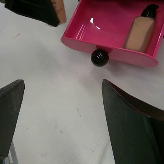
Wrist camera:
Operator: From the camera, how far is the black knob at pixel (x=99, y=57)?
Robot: 27.2 centimetres
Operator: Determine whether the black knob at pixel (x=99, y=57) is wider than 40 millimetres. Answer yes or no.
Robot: No
